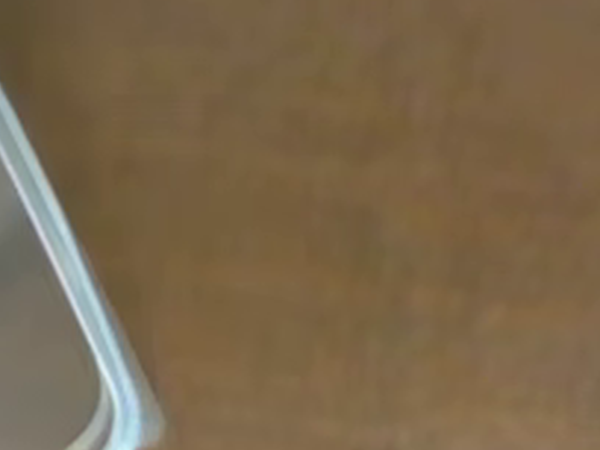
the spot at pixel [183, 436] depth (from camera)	31.7 centimetres
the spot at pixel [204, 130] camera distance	34.0 centimetres
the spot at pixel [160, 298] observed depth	32.7 centimetres
